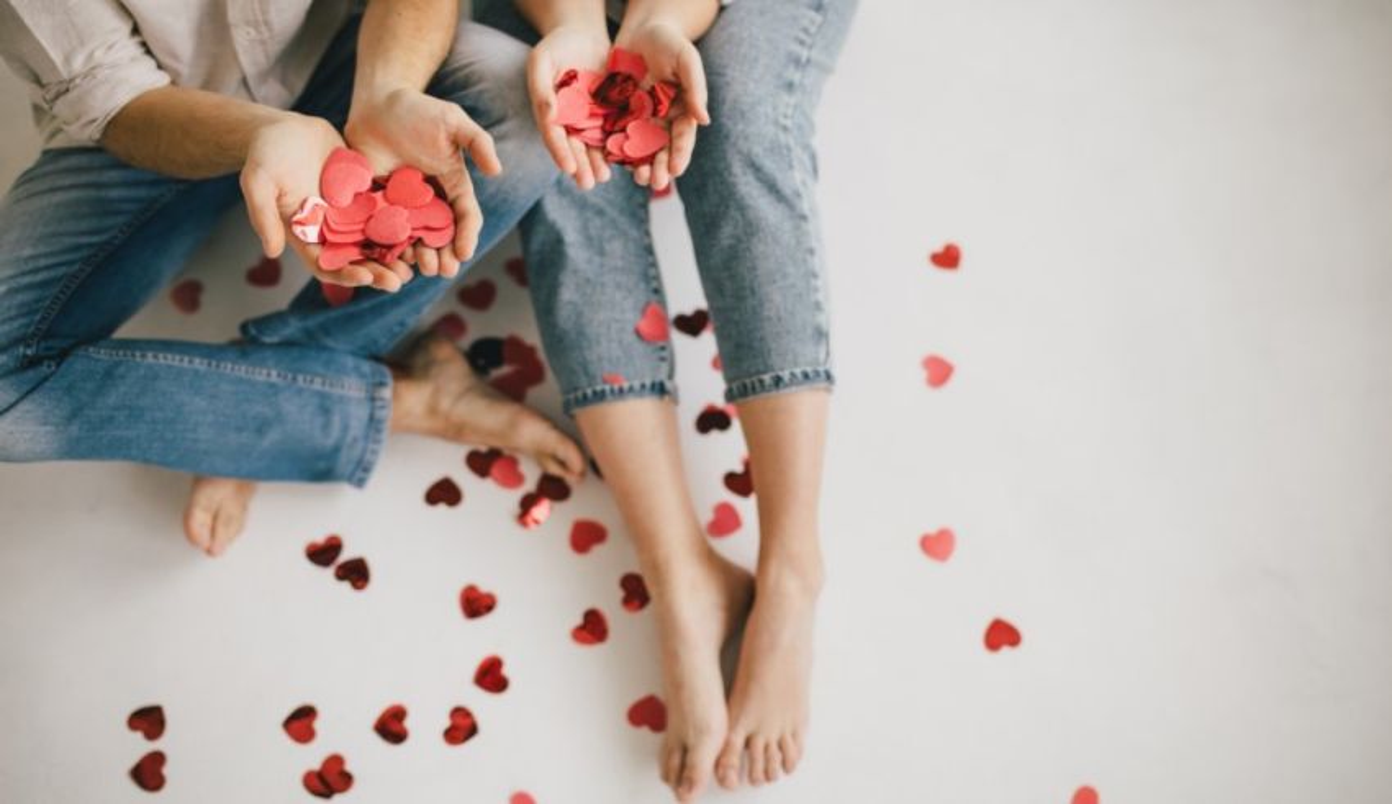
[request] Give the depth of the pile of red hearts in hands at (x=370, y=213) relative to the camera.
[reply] approx. 1.024 metres
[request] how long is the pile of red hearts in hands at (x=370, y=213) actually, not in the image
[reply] approx. 0.130 metres
